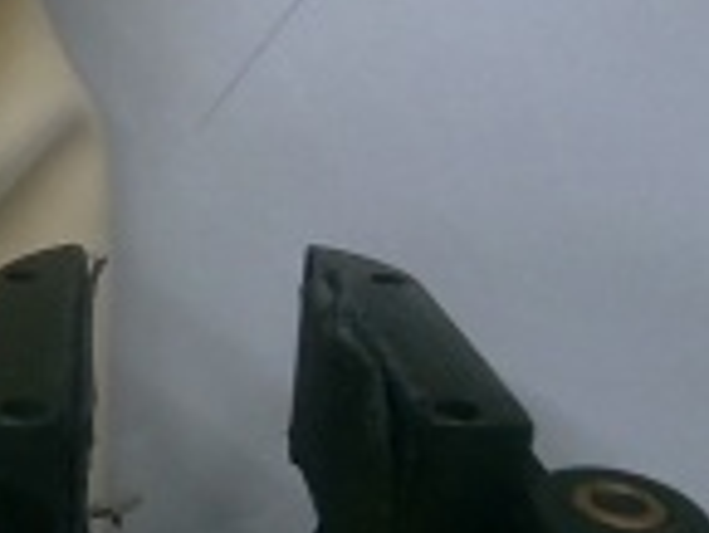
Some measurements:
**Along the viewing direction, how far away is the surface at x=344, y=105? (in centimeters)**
14.6

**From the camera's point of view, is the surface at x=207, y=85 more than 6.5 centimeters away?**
Yes.

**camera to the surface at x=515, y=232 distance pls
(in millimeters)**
141

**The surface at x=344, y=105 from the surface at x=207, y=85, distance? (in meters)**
0.019

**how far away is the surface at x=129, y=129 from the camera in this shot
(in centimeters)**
14.1

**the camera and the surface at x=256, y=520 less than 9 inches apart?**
Yes.

